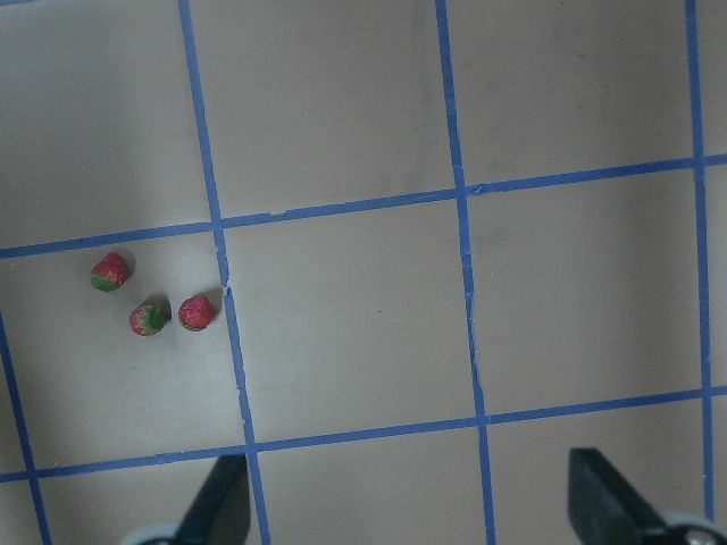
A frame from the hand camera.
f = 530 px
Along the camera's viewing axis, the spot at pixel column 177, row 116 is 508 mm out.
Seen from the camera, the spot at pixel column 258, row 341 lies at a depth of 537 mm.
The camera sees the spot at pixel column 410, row 484 at a depth of 558 mm.
The picture puts the spot at pixel column 419, row 411 at a depth of 547 mm.
